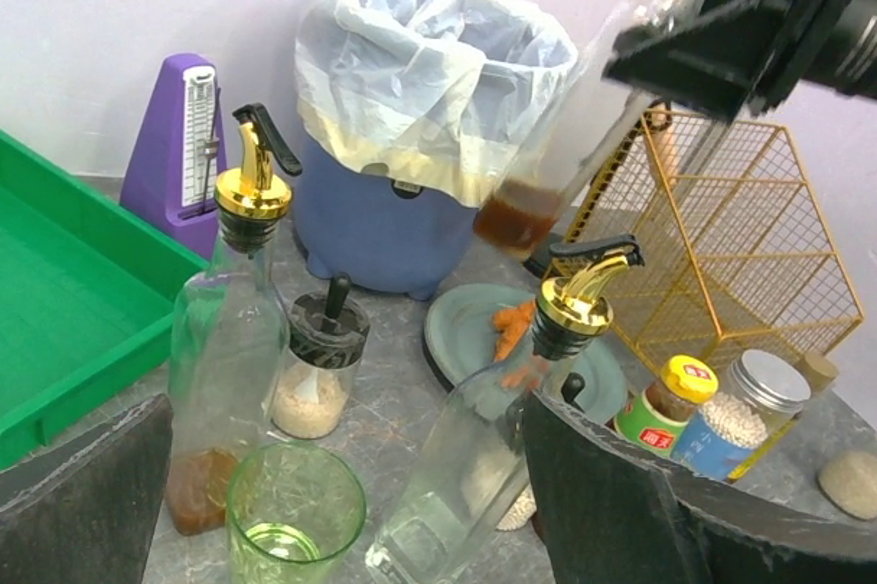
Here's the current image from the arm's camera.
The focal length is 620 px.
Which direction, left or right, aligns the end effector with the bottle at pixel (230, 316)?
left

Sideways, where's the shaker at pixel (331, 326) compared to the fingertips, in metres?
left: 0.015 m

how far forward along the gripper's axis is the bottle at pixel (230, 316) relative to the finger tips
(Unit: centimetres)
~12.6 cm

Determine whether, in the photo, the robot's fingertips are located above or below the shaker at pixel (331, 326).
below

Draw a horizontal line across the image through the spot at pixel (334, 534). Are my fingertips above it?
yes

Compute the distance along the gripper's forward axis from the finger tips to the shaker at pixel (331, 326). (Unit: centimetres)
~21.4 cm

